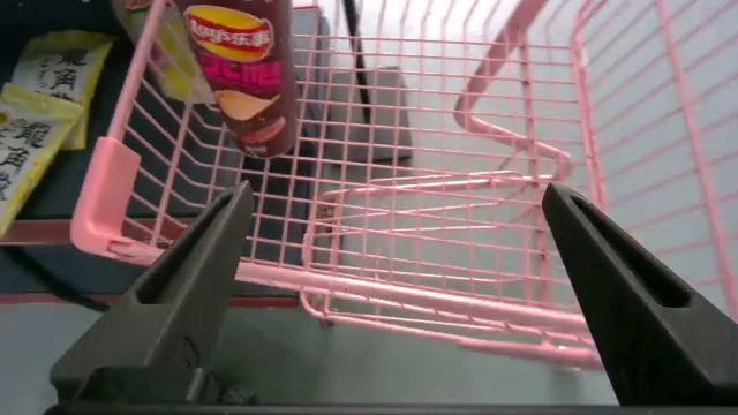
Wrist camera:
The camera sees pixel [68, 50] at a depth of 54.4 cm.
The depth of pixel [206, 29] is 22.0 cm.
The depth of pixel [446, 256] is 94.2 cm.
